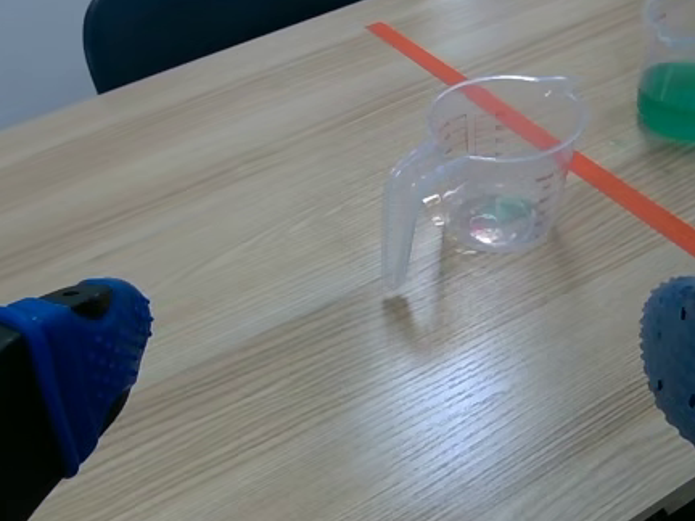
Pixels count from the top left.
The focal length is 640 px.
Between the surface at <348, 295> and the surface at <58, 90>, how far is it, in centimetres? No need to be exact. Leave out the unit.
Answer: 83
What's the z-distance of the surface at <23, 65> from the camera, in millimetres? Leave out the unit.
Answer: 947
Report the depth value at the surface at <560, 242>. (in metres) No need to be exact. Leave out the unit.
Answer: 0.42
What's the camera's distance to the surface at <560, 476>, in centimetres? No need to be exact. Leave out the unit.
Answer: 31
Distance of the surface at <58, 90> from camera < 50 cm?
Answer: No
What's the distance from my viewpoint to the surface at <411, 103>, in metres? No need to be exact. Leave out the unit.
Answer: 0.56
